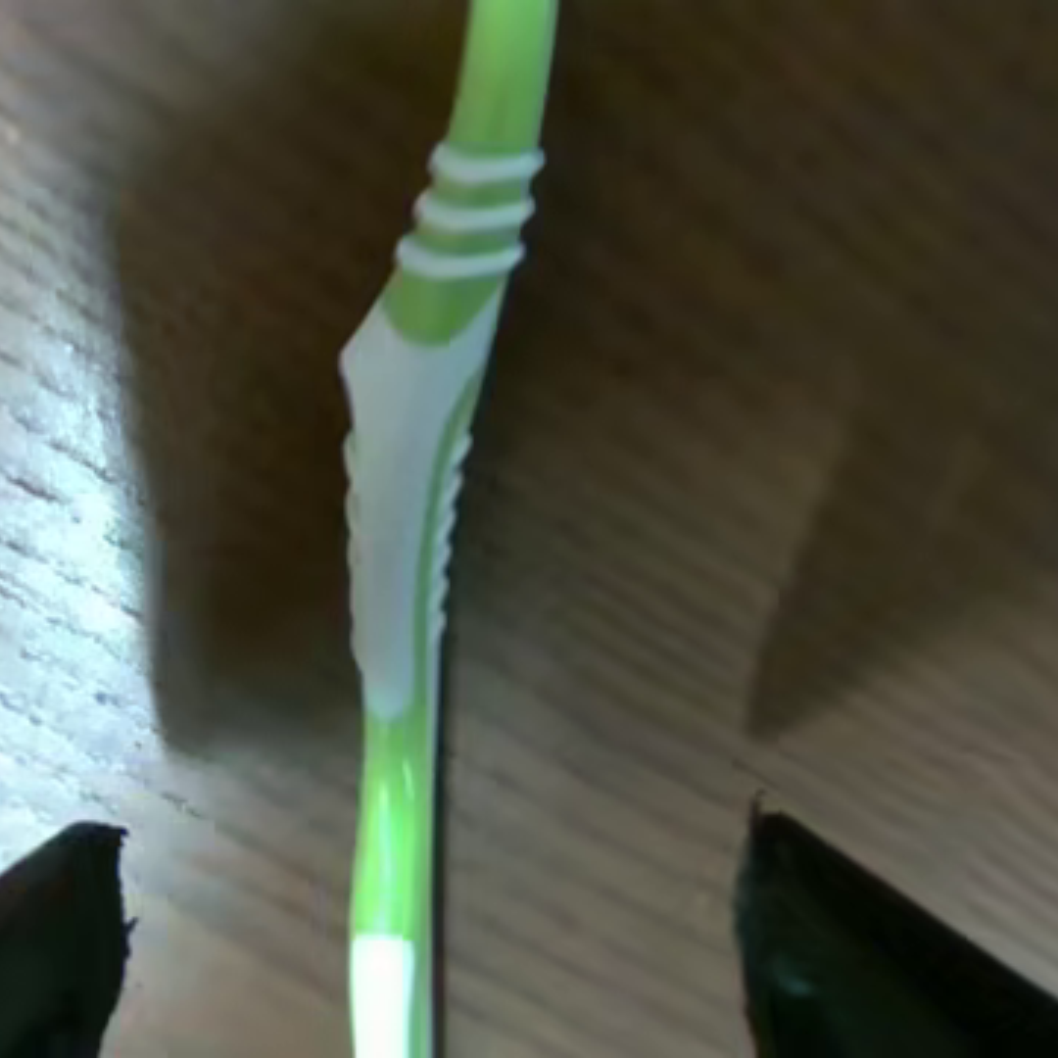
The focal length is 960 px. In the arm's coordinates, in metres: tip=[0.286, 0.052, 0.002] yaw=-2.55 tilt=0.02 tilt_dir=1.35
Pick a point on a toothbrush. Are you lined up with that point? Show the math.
Toothbrush: at (424, 336)
Going straight down, the gripper lands at: (403, 802)
Gap right in the image ≈ 0.000 m
Gap up in the image ≈ 0.053 m
Image right, in the arm's axes = (cos(yaw), sin(yaw)) = (cos(-2.55), sin(-2.55)) = (-0.830, -0.558)
Image up, in the arm's axes = (-sin(yaw), cos(yaw)) = (0.558, -0.830)
Move = gap right * image right + gap up * image up = 0.000 * (-0.830, -0.558) + 0.053 * (0.558, -0.830) = (0.030, -0.044) m
Goal = tip + move = (0.286, 0.052) + (0.030, -0.044) = (0.316, 0.008) m
Distance to move = sqrt(0.030^2 + (-0.044)^2) = 0.053 m
Lined up (within 0.02 m)? 0.053 >= 0.02, so no
